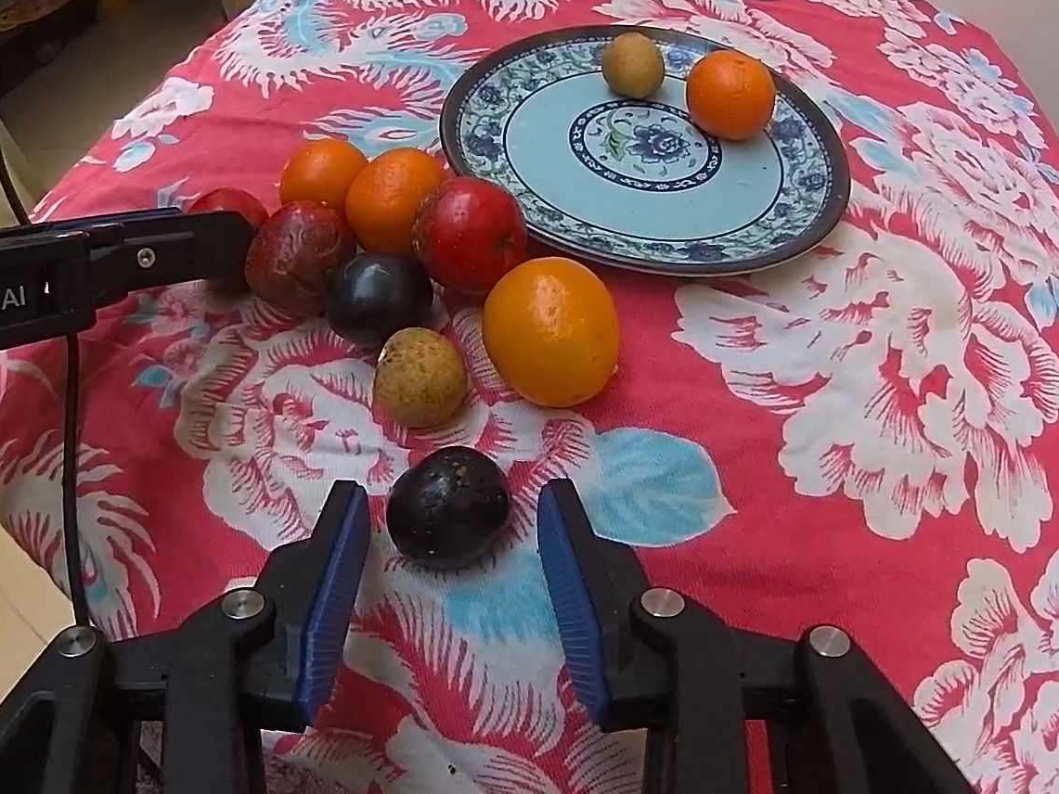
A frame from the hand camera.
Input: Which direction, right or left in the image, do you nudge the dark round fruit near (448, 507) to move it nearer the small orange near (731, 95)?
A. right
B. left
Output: A
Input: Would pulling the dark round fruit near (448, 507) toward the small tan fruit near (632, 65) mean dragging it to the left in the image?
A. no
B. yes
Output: A
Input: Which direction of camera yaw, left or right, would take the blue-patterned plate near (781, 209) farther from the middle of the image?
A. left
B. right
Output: A
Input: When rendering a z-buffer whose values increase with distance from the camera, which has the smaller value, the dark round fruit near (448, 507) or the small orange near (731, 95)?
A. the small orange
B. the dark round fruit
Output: B
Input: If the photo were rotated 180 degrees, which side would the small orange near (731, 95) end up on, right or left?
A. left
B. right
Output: A
